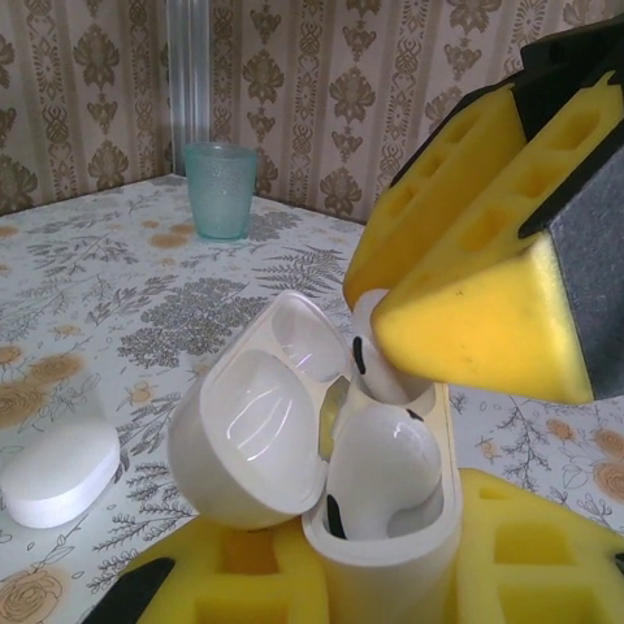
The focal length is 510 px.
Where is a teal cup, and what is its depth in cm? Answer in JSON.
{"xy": [220, 169], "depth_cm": 53.5}
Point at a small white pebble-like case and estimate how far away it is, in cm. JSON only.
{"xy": [56, 477], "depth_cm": 24.2}
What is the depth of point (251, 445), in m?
0.062
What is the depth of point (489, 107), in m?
0.124
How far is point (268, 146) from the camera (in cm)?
77.2
